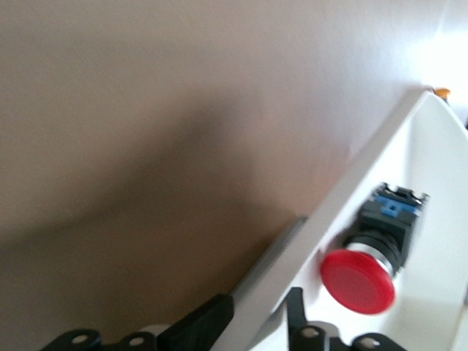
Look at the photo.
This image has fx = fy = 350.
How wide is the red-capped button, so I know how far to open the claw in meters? 0.041 m
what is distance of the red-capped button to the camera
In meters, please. 0.182 m
